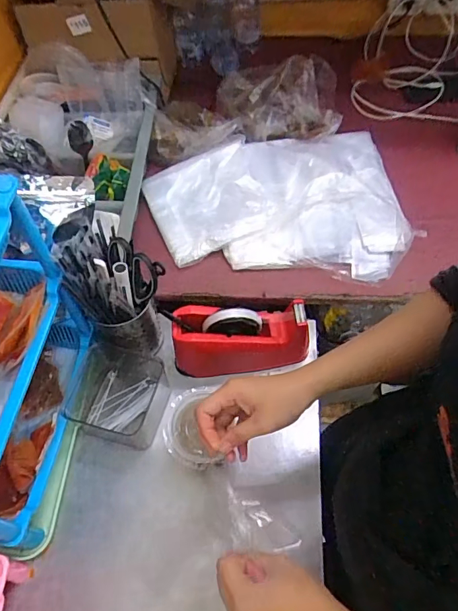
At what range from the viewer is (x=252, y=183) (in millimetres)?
814

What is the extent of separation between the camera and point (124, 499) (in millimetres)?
603

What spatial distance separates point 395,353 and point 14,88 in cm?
84.2

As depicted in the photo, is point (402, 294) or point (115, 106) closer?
point (402, 294)

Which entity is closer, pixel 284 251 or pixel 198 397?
pixel 198 397

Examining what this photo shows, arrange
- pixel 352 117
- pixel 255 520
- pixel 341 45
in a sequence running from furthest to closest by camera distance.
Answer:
pixel 341 45 → pixel 352 117 → pixel 255 520

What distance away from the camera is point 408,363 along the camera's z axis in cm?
43.0

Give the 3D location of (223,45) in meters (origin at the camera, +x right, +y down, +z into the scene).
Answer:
(-0.015, -0.680, 1.184)

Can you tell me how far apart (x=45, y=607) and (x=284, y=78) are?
0.955m

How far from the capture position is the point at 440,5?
110.5 centimetres

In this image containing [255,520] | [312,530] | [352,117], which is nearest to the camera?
[255,520]

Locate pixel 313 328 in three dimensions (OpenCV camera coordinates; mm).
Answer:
(136, 38, 722)

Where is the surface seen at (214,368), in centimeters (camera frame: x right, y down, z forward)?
(-2.2, 9.7, 68.2)

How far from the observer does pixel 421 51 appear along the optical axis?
3.743 feet

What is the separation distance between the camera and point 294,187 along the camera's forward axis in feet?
2.651

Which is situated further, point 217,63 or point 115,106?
point 217,63

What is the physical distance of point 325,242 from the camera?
2.555 ft

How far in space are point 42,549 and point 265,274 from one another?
20.19 inches

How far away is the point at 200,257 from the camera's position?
76.8 centimetres

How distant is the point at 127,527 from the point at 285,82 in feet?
2.769

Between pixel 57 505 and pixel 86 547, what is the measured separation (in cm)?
6.7

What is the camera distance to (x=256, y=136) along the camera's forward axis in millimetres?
915

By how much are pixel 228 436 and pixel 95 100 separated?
71.1 centimetres
